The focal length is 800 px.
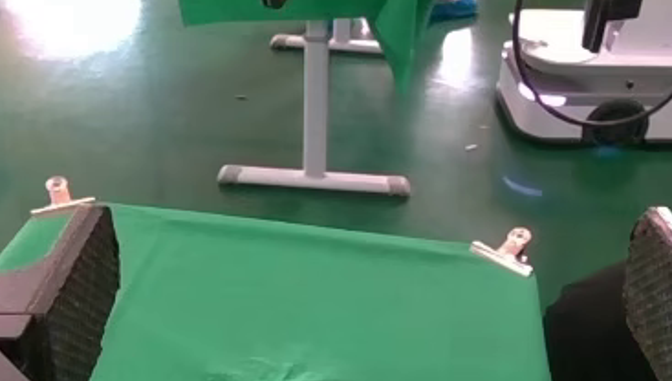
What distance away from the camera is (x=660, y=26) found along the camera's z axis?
7.905ft

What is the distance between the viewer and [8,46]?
320.3 cm

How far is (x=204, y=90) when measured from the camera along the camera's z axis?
116.54 inches

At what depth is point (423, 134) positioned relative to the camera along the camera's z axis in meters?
2.678

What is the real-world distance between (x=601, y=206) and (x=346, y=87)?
1.025 meters

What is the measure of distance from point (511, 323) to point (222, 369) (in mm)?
295

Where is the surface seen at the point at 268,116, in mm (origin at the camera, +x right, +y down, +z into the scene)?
(-241, -261, 2822)

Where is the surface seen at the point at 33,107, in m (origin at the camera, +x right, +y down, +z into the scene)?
(-1.073, -0.295, 2.808)

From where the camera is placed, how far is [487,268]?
2.901ft

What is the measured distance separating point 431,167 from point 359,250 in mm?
1640

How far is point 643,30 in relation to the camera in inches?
95.32

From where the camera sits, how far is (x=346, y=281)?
33.67 inches

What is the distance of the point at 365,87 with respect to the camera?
2.947 m

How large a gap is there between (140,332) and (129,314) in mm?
28

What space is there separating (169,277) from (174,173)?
1.696m

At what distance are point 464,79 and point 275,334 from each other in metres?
2.365

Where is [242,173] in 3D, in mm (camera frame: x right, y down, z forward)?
(-281, -51, 2393)

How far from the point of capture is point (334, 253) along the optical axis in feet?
2.930
